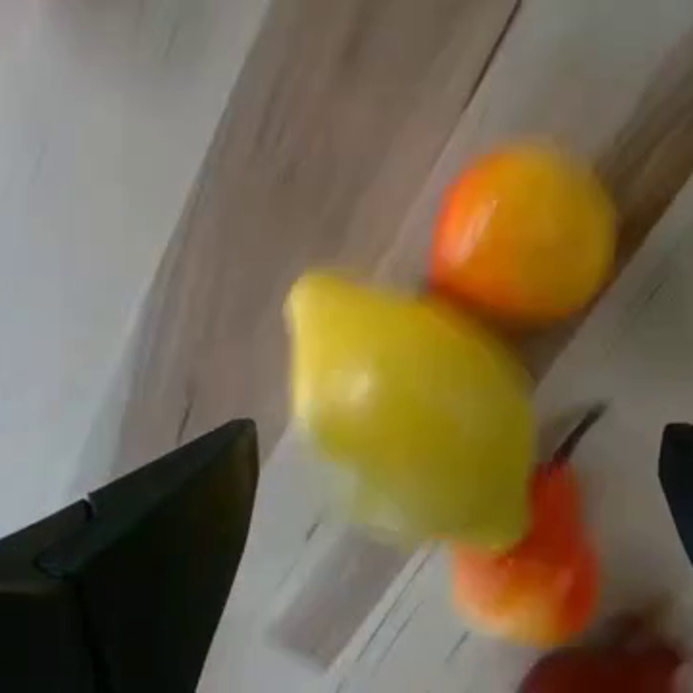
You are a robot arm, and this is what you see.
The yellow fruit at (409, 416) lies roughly 0.5 inches from the fingertips.
